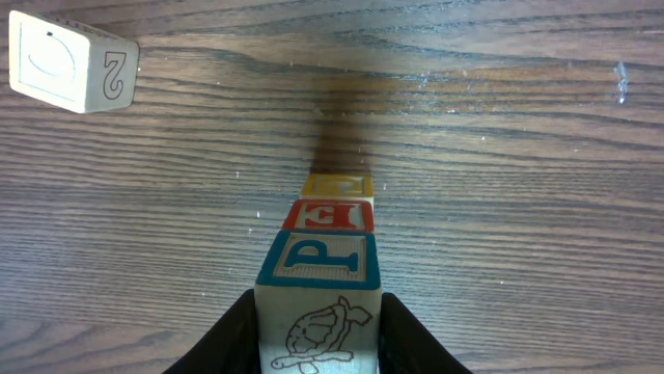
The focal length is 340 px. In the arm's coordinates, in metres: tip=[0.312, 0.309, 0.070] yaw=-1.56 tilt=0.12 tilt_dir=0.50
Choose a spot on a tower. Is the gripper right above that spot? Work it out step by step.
Tower: pixel (317, 259)
Spot straight below the gripper: (328, 309)
Error right in the image ≈ -0.002 m
Error up in the image ≈ 0.017 m
Image right, in the arm's axes = (cos(yaw), sin(yaw)) = (cos(-1.56), sin(-1.56)) = (0.011, -1.000)
Image up, in the arm's axes = (-sin(yaw), cos(yaw)) = (1.000, 0.011)
Move = error right · image right + error up · image up = -0.002 · (0.011, -1.000) + 0.017 · (1.000, 0.011) = (0.017, 0.002) m
New position = tip + move = (0.312, 0.309) + (0.017, 0.002) = (0.329, 0.311) m
Distance to move = √(0.017² + 0.002²) = 0.017 m
Lined up (within 0.02 m)? 0.017 < 0.02, so yes
